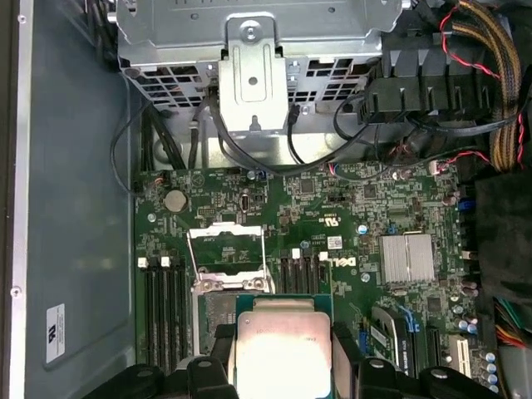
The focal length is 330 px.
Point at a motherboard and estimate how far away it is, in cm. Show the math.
Pixel: (376, 244)
Edges: (135, 279), (465, 275)
Apparent span = √((465 - 135)² + (279 - 275)²) = 330 px
Actual span ≈ 30.2 cm
Depth = focal length × actual span / apparent span = 330 × 30.2 / 330 = 30.2 cm
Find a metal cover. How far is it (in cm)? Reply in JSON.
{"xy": [283, 347], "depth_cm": 14.7}
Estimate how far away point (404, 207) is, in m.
0.31
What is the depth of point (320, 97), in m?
0.32
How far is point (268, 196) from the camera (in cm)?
30.8
